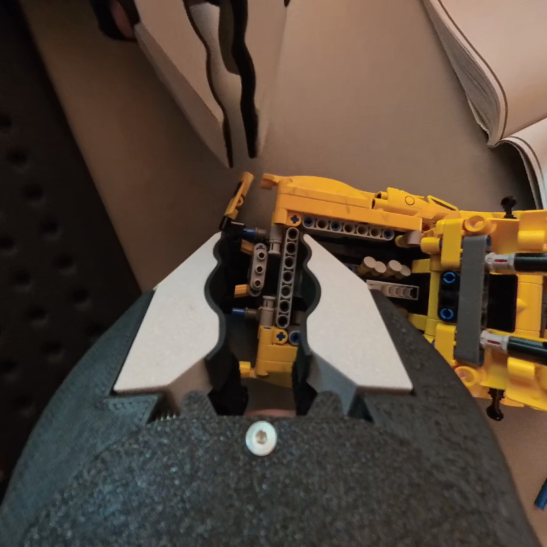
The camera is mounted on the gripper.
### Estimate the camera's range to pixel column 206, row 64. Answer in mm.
105 millimeters

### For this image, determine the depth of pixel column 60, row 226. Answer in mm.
144 millimeters

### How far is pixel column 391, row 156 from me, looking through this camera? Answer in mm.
198 millimeters

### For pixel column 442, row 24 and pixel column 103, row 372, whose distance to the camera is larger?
pixel column 442, row 24

